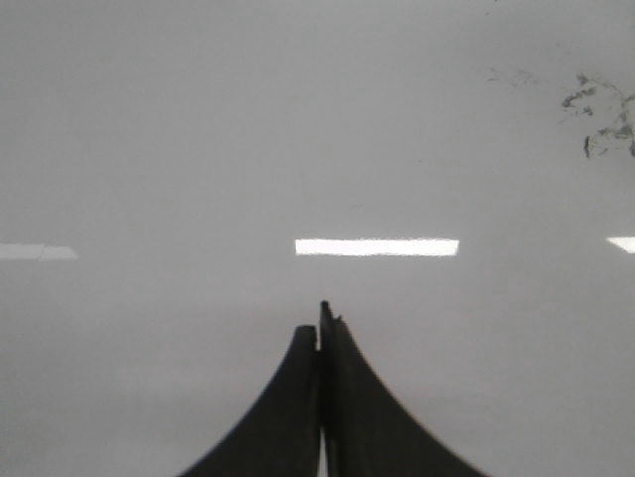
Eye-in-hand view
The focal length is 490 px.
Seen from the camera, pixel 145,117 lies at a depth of 34.6 centimeters.
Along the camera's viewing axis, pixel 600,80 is 33.3 centimeters out.
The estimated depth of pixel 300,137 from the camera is 33.8 centimeters.
